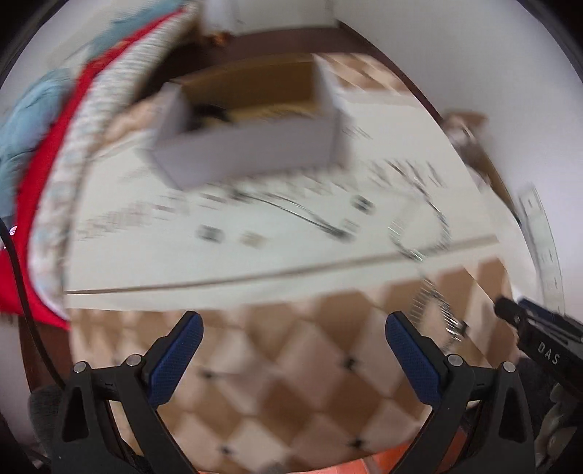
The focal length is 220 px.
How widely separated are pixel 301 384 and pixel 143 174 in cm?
29.7

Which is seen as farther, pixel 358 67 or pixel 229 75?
pixel 358 67

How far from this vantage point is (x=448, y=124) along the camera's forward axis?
1.496 ft

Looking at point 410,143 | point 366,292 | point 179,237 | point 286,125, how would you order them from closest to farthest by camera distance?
point 286,125, point 366,292, point 179,237, point 410,143

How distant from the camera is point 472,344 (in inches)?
6.16

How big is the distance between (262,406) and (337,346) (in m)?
0.083

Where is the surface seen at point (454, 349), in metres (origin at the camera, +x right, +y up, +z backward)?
(0.155, -0.099, -0.157)

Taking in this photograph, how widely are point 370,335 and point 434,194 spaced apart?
16.3 cm

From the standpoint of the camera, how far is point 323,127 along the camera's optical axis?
0.161 m

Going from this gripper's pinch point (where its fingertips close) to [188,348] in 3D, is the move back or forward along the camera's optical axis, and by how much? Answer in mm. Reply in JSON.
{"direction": "back", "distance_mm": 41}

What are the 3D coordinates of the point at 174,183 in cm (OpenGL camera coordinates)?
(-12.5, 6.7, -20.5)

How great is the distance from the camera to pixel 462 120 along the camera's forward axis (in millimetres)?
452

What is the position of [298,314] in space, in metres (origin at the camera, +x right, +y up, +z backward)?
(0.004, -0.055, -0.177)

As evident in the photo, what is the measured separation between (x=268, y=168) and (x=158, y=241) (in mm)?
136

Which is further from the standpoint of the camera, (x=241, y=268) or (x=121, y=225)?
(x=121, y=225)

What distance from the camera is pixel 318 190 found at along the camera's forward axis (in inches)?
8.27

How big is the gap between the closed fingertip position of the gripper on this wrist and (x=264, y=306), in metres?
0.057

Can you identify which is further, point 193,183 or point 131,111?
point 131,111

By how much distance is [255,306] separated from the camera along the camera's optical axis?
0.180 m

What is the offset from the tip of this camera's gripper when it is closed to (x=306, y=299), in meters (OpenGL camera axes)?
(0.011, -0.008, -0.050)

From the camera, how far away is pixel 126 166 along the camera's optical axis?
9.47 inches

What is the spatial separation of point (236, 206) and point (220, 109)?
0.462 feet

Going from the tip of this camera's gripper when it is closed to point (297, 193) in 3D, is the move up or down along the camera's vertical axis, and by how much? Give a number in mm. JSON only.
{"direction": "up", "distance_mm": 86}

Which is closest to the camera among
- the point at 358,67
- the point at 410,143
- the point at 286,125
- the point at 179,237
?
the point at 286,125

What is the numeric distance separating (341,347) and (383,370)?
0.147 ft

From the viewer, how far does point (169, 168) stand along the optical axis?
0.182 m

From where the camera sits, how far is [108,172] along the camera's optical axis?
242 mm
